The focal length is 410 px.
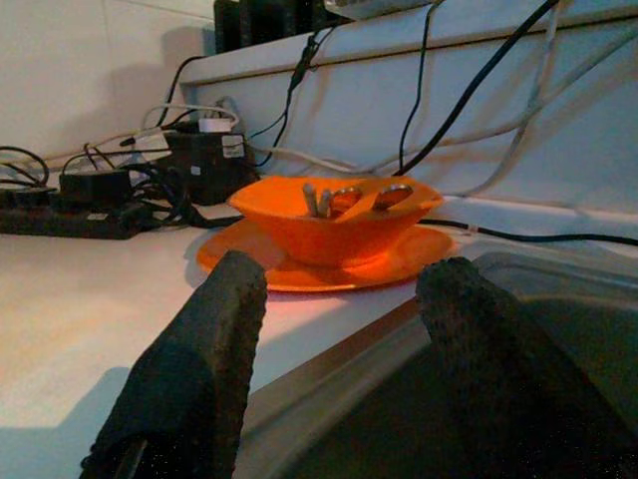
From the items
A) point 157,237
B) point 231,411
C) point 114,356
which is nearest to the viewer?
point 231,411

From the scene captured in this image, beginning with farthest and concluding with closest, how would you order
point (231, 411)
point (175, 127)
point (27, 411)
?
point (175, 127), point (27, 411), point (231, 411)

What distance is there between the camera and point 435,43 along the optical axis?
1.324 feet

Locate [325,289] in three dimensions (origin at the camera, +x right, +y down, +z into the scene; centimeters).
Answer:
(0.4, 3.9, 28.2)

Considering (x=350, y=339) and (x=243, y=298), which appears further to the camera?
(x=350, y=339)

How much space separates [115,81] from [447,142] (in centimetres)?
58.2

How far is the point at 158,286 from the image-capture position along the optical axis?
0.319 metres

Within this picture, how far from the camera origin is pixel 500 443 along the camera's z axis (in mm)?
69

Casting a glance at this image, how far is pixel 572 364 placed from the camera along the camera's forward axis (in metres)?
0.066

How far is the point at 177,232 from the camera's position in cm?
47.0

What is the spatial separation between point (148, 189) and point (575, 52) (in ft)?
1.667

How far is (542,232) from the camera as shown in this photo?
1.258 ft

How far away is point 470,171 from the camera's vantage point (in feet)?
1.395

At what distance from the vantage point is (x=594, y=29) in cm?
32.3

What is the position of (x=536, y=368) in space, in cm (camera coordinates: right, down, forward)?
(3.5, 2.2, 6.4)

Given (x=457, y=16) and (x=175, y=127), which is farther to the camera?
(x=175, y=127)

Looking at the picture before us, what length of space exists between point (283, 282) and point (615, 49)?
0.293 metres

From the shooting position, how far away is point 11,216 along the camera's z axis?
476 millimetres

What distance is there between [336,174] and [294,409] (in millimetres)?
401

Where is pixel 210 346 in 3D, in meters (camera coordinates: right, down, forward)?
(-0.018, 0.018, 0.065)

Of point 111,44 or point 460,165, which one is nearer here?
point 460,165

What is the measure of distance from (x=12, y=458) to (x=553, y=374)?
0.195 meters

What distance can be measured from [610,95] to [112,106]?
70.7 cm
